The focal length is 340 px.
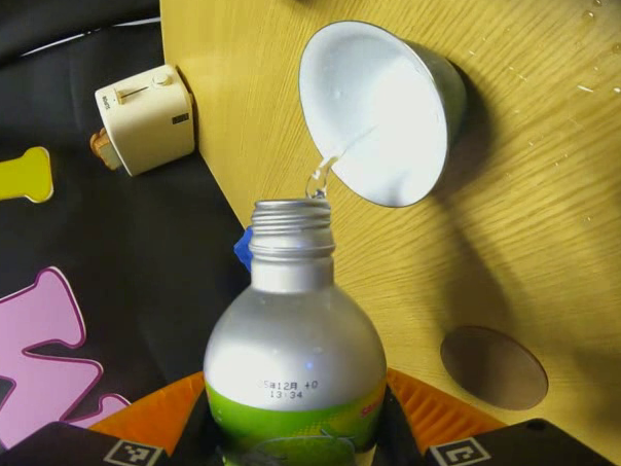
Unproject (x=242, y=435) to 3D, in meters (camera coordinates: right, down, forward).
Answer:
(-0.020, 0.073, 0.084)

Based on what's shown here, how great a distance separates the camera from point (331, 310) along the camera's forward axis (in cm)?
9.6

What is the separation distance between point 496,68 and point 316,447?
19.3cm

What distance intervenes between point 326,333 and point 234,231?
21.47 inches

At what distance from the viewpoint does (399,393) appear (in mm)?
111

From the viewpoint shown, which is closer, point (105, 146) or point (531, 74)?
point (531, 74)

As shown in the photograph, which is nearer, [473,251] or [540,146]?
[540,146]

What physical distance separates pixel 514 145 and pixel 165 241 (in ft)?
1.884

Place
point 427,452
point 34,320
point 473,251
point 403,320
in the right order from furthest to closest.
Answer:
point 34,320, point 403,320, point 473,251, point 427,452

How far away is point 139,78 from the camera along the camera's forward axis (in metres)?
0.479

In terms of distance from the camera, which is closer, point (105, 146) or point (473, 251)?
point (473, 251)

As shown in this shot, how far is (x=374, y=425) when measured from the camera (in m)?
0.095

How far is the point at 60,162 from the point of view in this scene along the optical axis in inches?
19.14

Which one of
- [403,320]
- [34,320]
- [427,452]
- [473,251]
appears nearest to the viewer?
[427,452]

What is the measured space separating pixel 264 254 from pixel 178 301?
1.740 ft

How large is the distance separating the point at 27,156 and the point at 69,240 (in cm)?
23.3

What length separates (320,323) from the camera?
91 mm

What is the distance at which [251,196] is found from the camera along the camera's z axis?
1.610 ft

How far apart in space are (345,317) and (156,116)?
0.540 metres

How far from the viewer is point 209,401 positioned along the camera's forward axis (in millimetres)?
97

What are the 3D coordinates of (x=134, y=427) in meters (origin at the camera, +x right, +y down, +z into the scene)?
(-0.056, 0.073, 0.078)

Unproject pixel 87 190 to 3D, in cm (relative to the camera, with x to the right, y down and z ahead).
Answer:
(-40.4, -8.3, 49.5)

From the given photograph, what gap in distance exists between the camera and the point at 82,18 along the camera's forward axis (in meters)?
0.468
